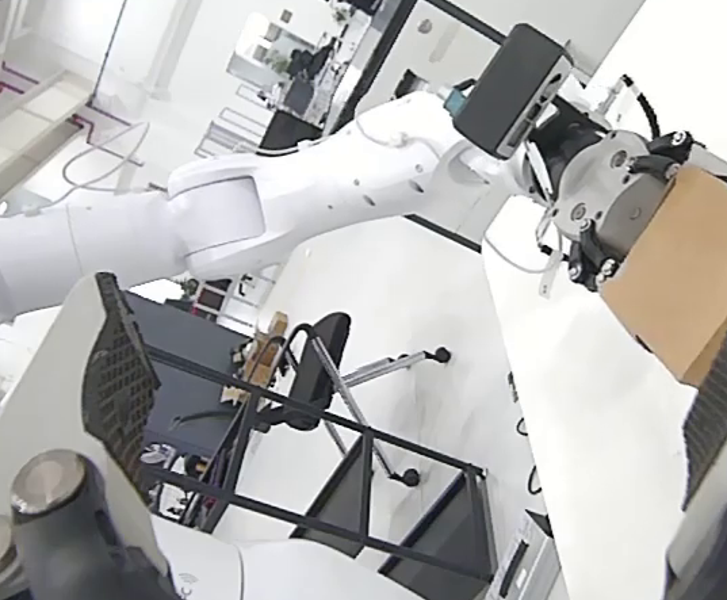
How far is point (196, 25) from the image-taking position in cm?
625.8

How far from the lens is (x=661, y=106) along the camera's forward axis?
585 mm

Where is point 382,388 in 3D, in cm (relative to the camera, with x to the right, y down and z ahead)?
(6.3, 40.7, 309.6)

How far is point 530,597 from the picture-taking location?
1.522m

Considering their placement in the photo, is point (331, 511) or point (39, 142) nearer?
point (331, 511)

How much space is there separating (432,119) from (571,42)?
0.581 metres

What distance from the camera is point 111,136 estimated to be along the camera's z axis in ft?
22.284

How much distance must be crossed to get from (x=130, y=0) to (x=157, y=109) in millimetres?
1055

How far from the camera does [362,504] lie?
1577 mm

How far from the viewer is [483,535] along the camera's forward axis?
5.826ft

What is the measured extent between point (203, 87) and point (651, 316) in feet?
22.122

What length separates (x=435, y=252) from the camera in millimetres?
3220

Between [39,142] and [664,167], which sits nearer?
[664,167]

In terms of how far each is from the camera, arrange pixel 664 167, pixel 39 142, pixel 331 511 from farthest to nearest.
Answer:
1. pixel 39 142
2. pixel 331 511
3. pixel 664 167

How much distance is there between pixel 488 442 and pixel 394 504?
520 mm

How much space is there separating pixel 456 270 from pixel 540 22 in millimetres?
1938

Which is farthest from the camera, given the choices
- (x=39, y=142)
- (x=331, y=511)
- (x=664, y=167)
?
(x=39, y=142)

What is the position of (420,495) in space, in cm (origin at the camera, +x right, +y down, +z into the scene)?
(17.2, 64.9, 223.2)

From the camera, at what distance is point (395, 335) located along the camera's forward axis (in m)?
3.227

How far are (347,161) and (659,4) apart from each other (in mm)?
407

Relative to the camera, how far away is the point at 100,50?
6.443m

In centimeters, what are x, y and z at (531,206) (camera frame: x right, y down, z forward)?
(19.4, -11.1, 76.8)
